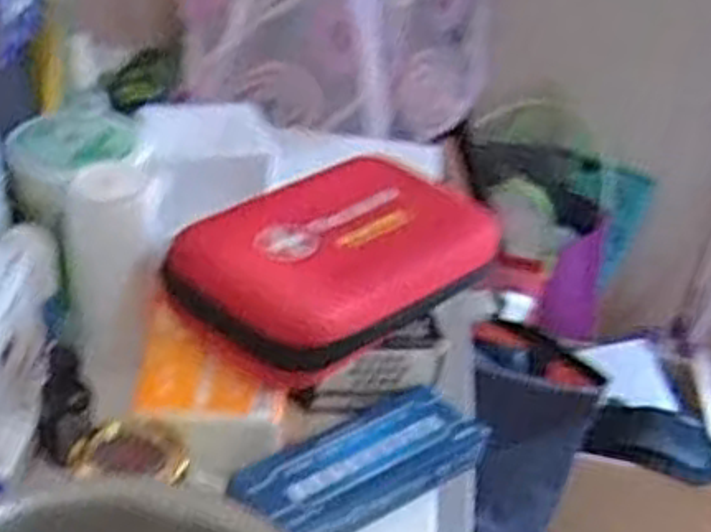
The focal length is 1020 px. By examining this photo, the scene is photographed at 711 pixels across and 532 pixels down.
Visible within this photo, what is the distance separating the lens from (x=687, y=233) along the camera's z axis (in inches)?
74.72

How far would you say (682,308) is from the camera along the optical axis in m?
1.993

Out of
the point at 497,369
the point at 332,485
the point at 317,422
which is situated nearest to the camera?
the point at 332,485

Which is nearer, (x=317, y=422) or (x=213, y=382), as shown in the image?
(x=213, y=382)

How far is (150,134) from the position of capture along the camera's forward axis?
0.724 meters

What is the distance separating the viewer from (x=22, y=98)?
72.8cm

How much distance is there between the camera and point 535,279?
1.669 meters

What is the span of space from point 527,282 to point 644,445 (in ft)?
1.033

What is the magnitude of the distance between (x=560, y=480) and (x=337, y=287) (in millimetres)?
827

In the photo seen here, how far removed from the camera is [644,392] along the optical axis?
1671 mm

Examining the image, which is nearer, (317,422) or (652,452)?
(317,422)

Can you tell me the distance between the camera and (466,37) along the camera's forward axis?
125.5 centimetres

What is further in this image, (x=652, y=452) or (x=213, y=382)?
(x=652, y=452)

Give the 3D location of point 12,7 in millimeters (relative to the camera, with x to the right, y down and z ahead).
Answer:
(-216, -161, 647)

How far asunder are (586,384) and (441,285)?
801 millimetres

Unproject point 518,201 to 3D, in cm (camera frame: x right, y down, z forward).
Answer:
(26.2, -10.0, 170.3)

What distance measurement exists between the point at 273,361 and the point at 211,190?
0.206m

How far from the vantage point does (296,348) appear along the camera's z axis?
22.49 inches

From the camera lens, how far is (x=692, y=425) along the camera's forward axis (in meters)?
1.568

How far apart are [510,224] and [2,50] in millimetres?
1152

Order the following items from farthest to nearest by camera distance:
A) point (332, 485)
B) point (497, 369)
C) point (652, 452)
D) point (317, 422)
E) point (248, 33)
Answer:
point (652, 452), point (497, 369), point (248, 33), point (317, 422), point (332, 485)

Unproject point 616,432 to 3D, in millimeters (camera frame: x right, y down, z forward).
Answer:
(392, 254, 1560)

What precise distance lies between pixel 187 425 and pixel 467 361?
0.699 metres
